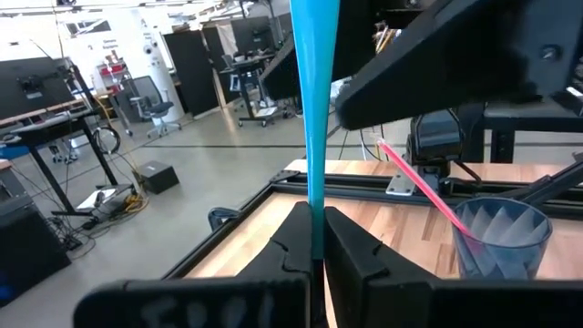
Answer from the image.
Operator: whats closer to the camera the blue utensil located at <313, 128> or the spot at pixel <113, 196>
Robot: Looks like the blue utensil located at <313, 128>.
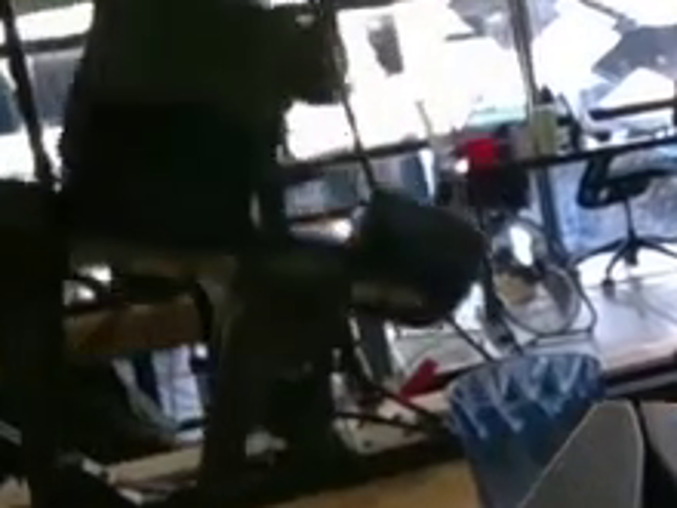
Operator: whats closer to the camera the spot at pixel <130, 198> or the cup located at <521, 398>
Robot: Looks like the spot at pixel <130, 198>.
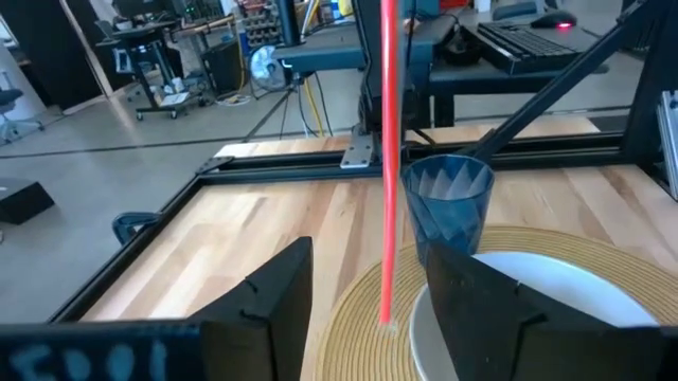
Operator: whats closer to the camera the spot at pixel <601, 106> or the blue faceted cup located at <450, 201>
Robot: Looks like the blue faceted cup located at <450, 201>.
